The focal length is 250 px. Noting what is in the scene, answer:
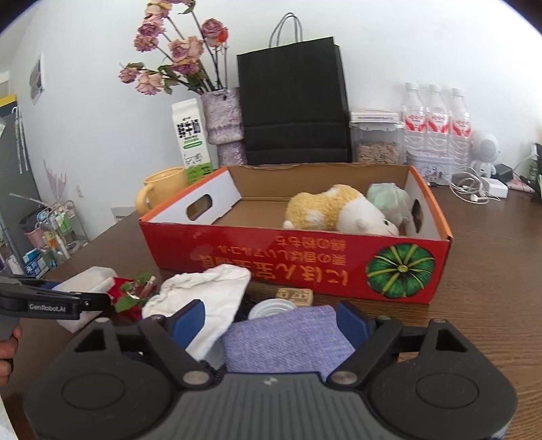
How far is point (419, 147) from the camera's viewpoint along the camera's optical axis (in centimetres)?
49.3

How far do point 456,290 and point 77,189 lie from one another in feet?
6.17

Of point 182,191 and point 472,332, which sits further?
point 182,191

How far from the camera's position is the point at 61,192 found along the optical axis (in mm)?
1403

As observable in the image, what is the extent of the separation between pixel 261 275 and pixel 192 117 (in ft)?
1.71

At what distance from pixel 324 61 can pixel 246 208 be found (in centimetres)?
36.5

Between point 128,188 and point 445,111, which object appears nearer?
point 445,111

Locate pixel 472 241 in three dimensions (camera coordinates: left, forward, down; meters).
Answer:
(-0.276, 0.265, -0.004)

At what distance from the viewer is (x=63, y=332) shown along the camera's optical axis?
0.22 metres

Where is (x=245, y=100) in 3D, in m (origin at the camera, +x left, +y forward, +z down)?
(0.065, 0.547, -0.355)

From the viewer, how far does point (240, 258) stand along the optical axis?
243 mm

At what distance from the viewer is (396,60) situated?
438mm

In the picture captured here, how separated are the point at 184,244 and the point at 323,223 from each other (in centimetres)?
16.1

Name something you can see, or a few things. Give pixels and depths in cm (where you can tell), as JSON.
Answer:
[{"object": "red cardboard box", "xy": [305, 260], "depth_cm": 21.7}, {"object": "small wooden block", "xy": [294, 294], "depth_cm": 22.4}, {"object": "white crumpled cloth", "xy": [206, 301]}, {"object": "black paper bag", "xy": [294, 105], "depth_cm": 51.0}, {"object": "white round lid", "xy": [271, 308]}, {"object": "folded purple cloth", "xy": [288, 334]}]

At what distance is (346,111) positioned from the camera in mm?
491

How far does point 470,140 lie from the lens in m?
0.43

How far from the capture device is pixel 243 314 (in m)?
0.21

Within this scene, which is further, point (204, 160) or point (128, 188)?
point (128, 188)
